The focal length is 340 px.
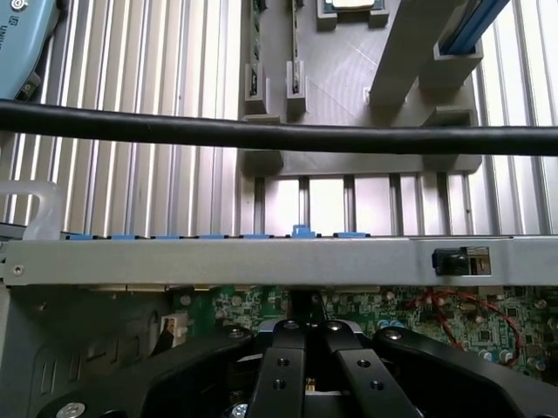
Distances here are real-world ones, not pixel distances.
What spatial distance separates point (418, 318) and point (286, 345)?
189mm

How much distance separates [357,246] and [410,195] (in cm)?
19.5

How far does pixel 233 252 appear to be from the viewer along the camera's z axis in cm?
12.4

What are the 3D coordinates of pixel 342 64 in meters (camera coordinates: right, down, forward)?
(0.058, -0.137, 0.313)

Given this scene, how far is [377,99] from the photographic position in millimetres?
297

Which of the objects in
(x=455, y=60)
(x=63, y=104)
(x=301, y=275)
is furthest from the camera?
(x=63, y=104)

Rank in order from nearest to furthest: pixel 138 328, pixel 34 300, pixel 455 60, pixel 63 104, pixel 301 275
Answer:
pixel 301 275, pixel 34 300, pixel 138 328, pixel 455 60, pixel 63 104

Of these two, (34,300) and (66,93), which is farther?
(66,93)

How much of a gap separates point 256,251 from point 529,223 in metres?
0.27

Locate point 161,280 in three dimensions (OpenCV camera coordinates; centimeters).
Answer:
(-4.3, 2.5, 12.5)

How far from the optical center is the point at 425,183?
295 mm

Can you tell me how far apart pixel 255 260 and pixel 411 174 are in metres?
0.22

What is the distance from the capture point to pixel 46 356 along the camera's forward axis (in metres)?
0.15

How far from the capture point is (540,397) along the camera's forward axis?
7.3 centimetres

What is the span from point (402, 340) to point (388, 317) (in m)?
0.17

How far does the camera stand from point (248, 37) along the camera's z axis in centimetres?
32.2

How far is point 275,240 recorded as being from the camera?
0.12 metres

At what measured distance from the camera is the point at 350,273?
0.12 meters

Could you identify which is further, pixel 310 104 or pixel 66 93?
pixel 66 93

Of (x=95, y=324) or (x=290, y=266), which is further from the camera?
(x=95, y=324)

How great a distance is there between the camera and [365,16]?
1.043ft

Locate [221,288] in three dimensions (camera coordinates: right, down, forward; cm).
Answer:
(-4.5, 6.1, 27.6)

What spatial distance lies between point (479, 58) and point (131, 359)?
1.106 ft
